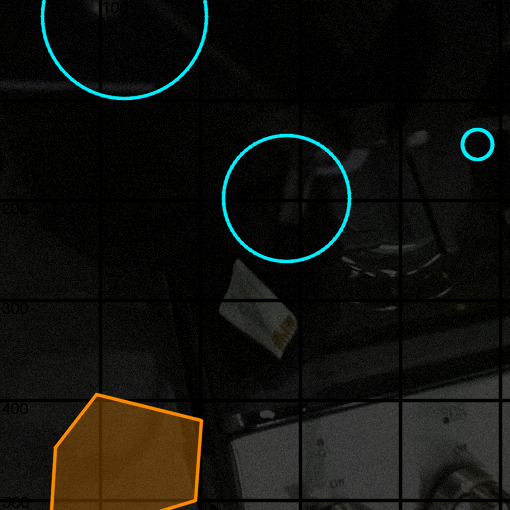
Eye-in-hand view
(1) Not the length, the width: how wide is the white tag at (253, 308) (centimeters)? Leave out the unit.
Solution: 2.4
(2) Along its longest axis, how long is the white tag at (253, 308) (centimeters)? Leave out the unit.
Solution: 3.7
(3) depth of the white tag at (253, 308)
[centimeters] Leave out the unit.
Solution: 23.0
